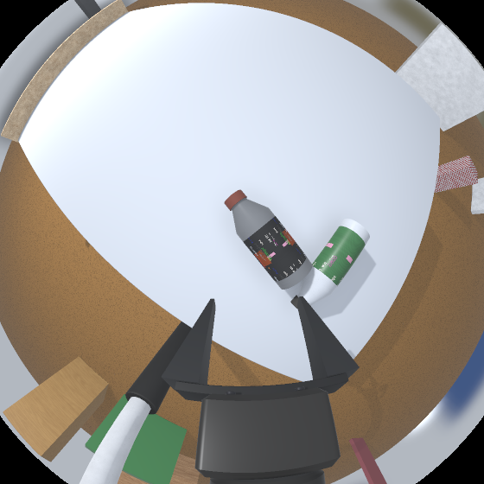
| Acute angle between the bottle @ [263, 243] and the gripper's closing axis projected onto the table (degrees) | 52 |
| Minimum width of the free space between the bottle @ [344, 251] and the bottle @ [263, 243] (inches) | 0.2 |
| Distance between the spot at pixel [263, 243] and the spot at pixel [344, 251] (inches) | 4.5 |
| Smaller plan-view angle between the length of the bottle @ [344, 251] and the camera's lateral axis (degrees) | 52 |
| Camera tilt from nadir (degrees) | 3 |
